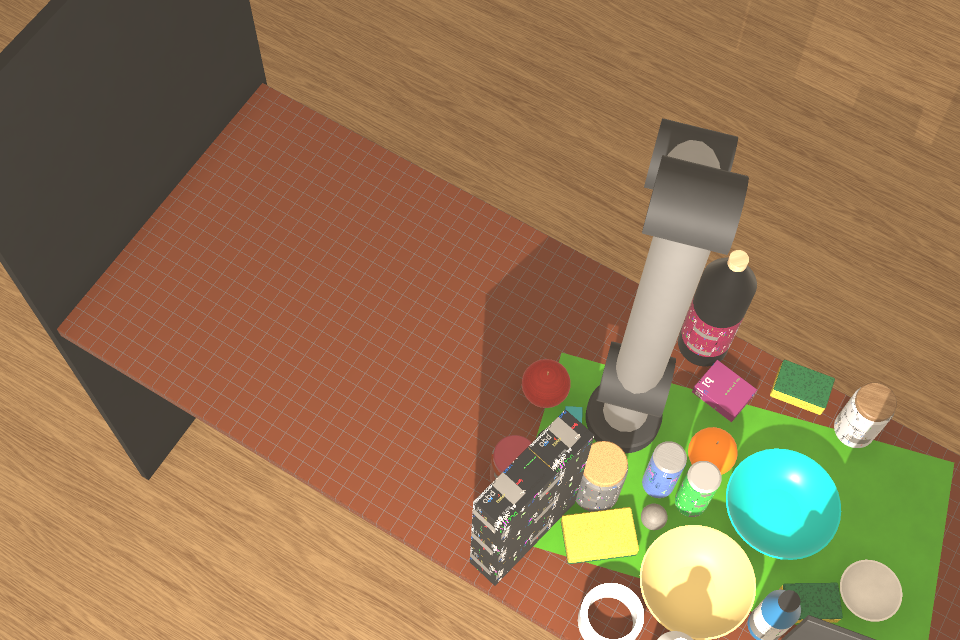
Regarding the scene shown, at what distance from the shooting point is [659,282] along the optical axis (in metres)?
1.665

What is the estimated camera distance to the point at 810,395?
7.152 feet

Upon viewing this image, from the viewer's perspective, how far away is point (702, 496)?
6.617ft

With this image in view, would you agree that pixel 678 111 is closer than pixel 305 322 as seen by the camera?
No

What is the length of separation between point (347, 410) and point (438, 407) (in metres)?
0.154

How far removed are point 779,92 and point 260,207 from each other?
1.675 metres

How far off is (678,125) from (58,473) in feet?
6.030

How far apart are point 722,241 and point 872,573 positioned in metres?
0.830

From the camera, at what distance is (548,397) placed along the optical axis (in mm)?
2141

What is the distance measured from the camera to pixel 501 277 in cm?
230.3

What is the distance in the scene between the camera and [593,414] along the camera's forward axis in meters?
2.157

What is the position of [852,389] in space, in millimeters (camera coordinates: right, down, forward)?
(887, 166, 3088)

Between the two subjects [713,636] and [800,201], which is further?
[800,201]

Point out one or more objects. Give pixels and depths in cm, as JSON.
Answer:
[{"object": "bottle", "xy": [774, 615], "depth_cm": 192.3}, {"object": "jar", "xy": [602, 477], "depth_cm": 199.8}]

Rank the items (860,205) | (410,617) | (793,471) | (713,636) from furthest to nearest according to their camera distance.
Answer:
(860,205), (410,617), (793,471), (713,636)

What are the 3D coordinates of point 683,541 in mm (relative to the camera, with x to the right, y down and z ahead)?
(325, 354, 2072)

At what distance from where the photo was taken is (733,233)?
150.0 cm

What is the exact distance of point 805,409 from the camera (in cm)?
220.5
